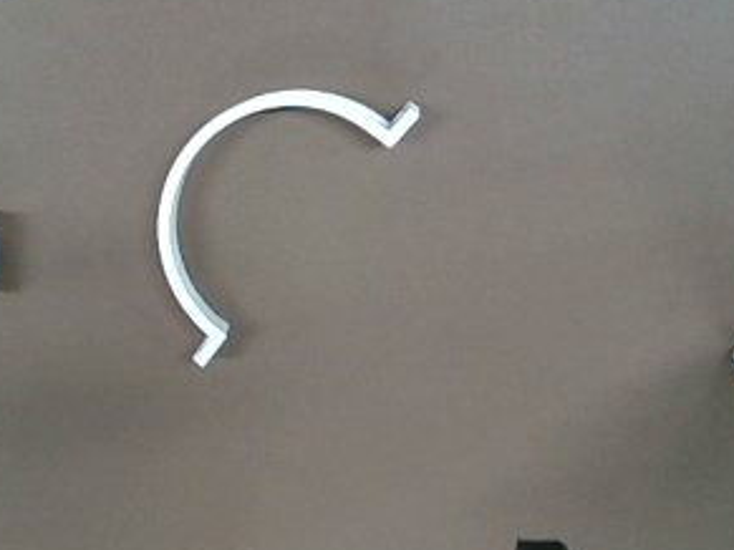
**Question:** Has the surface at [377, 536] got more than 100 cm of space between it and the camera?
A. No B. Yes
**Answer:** A. No

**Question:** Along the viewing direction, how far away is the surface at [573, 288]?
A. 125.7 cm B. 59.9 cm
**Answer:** B. 59.9 cm

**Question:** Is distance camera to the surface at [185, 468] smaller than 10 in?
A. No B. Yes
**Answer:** A. No

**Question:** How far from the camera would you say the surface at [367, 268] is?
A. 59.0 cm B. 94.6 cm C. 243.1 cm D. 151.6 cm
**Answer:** A. 59.0 cm

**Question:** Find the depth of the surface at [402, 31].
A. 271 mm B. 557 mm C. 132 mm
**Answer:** B. 557 mm

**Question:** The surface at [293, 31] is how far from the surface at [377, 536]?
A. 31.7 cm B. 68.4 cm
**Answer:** A. 31.7 cm

